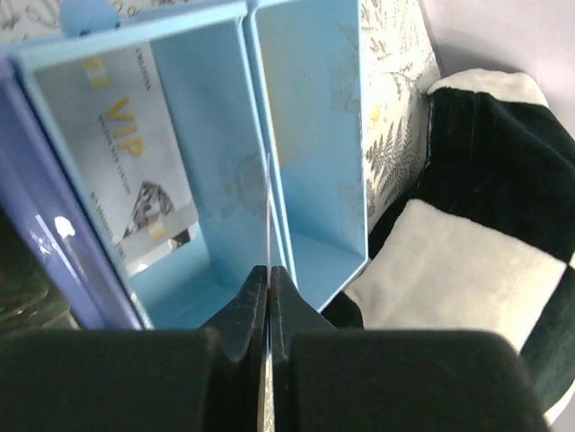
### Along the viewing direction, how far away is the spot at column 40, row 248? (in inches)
6.0 in

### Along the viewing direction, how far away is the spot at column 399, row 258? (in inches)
14.5 in

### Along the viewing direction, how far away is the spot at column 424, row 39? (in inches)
15.0 in

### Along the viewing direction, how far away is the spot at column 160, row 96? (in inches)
7.3 in

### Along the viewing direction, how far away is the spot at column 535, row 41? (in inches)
14.5 in

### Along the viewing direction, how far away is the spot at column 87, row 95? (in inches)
6.3 in

